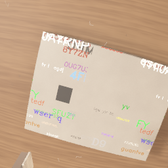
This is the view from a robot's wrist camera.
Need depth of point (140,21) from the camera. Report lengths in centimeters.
23.4 cm

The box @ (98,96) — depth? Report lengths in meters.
0.228 m

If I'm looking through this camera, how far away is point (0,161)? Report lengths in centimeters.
29.8 cm

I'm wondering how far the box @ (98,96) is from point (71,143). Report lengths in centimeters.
9.0 cm

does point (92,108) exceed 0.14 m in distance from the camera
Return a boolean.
true

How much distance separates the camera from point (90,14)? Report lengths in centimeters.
23.8 cm

